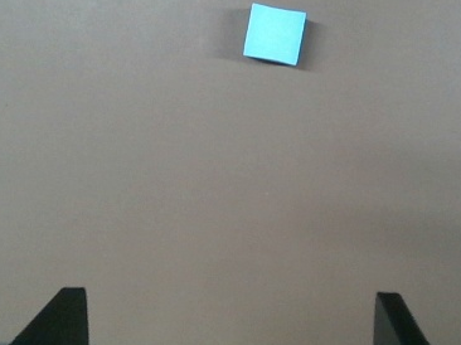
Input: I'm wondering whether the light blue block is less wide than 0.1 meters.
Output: yes
